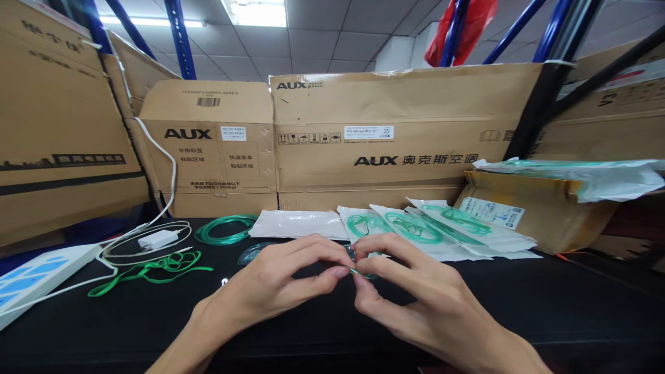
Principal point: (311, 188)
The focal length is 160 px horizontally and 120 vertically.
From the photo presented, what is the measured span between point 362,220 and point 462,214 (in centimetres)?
28.6

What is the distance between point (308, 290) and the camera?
14.0 cm

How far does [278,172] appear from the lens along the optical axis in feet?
1.662

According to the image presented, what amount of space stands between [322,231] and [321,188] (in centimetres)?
17.7

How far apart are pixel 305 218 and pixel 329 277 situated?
0.369 meters

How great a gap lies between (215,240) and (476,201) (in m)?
0.732

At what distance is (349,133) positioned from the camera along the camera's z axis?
46.7cm

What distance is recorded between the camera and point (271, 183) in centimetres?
51.6

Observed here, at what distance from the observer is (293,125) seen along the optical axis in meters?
0.465

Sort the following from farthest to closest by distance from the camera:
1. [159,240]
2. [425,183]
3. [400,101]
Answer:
[425,183]
[400,101]
[159,240]

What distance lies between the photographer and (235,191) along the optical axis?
1.706 feet

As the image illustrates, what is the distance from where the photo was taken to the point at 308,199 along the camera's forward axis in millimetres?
538

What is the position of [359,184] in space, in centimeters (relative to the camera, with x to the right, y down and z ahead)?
(15.4, -1.5, 52.0)

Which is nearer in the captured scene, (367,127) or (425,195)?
(367,127)

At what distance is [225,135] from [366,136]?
397 millimetres

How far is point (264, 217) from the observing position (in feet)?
1.656

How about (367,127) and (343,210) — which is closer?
(367,127)

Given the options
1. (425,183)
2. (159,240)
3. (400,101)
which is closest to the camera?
(159,240)

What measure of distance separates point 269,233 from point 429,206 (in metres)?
0.509

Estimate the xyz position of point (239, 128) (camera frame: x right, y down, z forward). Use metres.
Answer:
(-0.198, -0.216, 0.451)

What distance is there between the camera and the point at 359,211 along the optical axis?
21.32 inches

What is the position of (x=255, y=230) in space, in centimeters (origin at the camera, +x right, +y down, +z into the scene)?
(-14.4, 14.6, 42.2)
